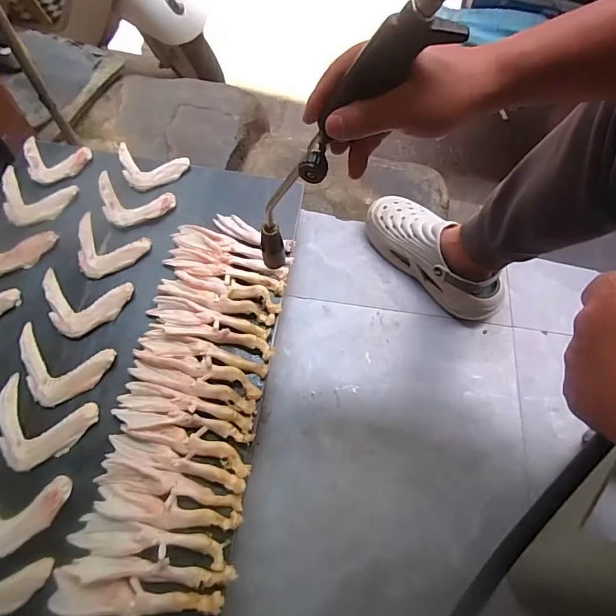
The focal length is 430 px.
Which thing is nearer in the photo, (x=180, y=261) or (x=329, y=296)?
(x=180, y=261)

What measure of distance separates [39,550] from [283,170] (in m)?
0.850

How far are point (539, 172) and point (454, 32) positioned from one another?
266mm

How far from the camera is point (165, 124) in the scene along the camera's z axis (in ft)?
3.233

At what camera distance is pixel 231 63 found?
2.059 m

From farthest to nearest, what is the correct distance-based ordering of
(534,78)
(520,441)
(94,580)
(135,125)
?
1. (135,125)
2. (520,441)
3. (94,580)
4. (534,78)

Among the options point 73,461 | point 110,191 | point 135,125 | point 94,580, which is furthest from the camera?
point 135,125

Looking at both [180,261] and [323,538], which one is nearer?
[323,538]

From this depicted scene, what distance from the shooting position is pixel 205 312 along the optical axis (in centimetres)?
61.0

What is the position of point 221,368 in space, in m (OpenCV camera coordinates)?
(-0.116, 0.082, 0.575)

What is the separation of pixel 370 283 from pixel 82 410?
47.6 centimetres

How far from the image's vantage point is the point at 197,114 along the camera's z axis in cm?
100.7

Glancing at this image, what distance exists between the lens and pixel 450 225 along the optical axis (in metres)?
0.690

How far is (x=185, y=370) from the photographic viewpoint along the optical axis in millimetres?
575

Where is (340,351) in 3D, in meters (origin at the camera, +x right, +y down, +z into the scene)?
(0.054, 0.070, 0.687)

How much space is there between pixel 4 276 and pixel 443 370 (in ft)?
2.226

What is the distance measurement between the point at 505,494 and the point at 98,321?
617 mm

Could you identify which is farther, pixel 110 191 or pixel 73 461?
pixel 110 191

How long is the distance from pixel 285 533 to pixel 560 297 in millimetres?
602

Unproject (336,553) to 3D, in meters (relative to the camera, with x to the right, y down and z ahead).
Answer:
(0.038, 0.316, 0.542)

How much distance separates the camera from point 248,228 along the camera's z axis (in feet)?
2.300

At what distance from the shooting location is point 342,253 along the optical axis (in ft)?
2.532

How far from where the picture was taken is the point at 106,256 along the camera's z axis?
0.658 meters
